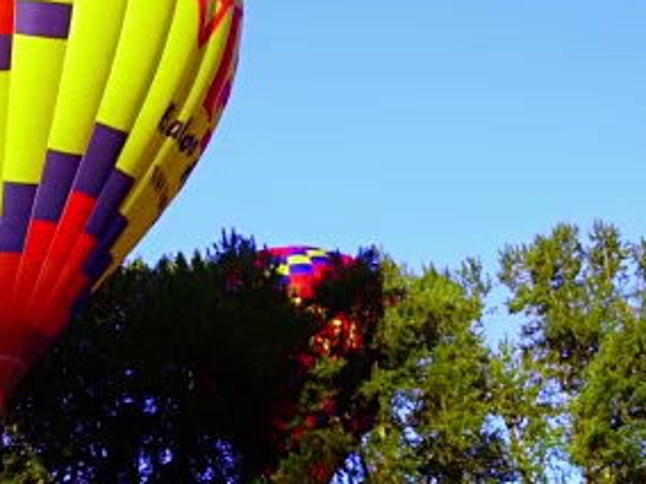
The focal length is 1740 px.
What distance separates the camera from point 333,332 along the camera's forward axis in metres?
43.9

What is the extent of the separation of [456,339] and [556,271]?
3731 millimetres

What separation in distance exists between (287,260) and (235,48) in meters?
18.7

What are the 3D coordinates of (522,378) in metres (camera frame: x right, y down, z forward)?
(4.73, 3.25, 41.77)

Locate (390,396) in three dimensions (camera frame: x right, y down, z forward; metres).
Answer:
(1.59, 3.68, 41.68)

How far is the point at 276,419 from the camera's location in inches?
1632

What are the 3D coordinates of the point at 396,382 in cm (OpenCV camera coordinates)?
(176, 337, 4184)

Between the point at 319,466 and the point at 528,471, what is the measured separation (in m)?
4.96

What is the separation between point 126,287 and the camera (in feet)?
140

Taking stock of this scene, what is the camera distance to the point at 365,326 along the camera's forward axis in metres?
43.9

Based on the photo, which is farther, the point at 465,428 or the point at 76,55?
the point at 465,428

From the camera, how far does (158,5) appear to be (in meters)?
27.6

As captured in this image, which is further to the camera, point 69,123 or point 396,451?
point 396,451

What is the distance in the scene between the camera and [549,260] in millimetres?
44461

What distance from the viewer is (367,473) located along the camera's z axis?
1611 inches

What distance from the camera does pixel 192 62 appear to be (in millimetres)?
28426

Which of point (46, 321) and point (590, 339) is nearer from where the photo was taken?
point (46, 321)

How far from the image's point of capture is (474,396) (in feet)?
135

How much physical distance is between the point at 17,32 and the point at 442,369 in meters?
17.9

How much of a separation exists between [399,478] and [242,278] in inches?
272

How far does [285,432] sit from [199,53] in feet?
49.0
